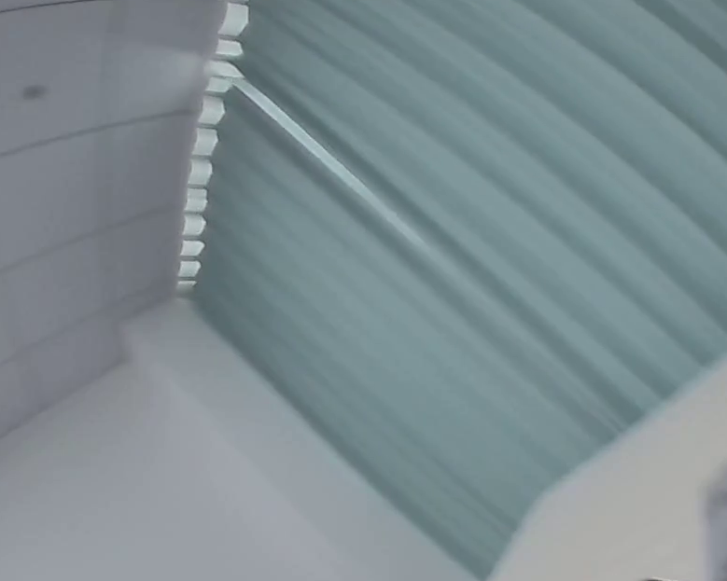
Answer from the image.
The point at column 590, row 475 appears at a camera distance of 130 cm.
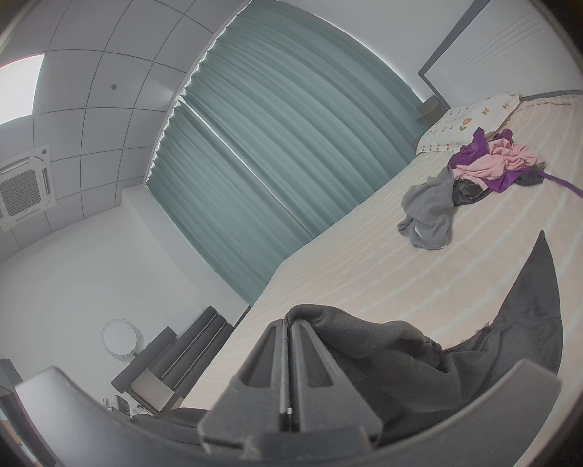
The point at column 216, row 197 appears at a camera distance of 202 cm.
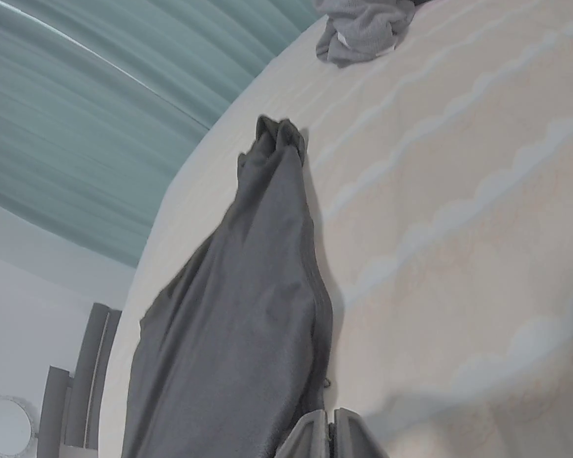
The point at column 407, row 204 appears at a camera distance of 15 cm.
